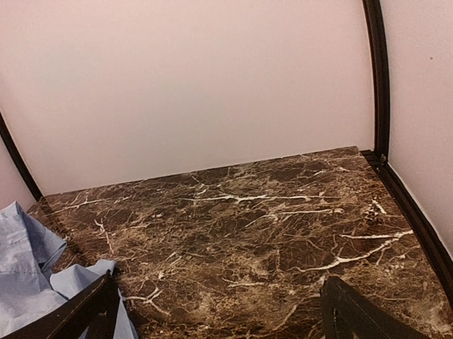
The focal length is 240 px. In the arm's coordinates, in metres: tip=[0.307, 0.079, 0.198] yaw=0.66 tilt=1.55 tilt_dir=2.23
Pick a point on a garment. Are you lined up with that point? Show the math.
Garment: pixel (32, 292)
Going straight down, the gripper lands: below the image
Error right in the image: about -0.333 m
Error up in the image: about 0.090 m
Image right, in the arm's axes = (cos(yaw), sin(yaw)) = (cos(0.66), sin(0.66)) = (0.790, 0.613)
Image up, in the arm's axes = (-sin(yaw), cos(yaw)) = (-0.613, 0.790)
Move = error right * image right + error up * image up = -0.333 * (0.790, 0.613) + 0.090 * (-0.613, 0.790) = (-0.318, -0.133) m
Target = tip + move = (0.307, 0.079) + (-0.318, -0.133) = (-0.011, -0.054) m
Distance to move = sqrt((-0.318)^2 + (-0.133)^2) = 0.345 m
Lined up (within 0.02 m)? 0.345 >= 0.02, so no
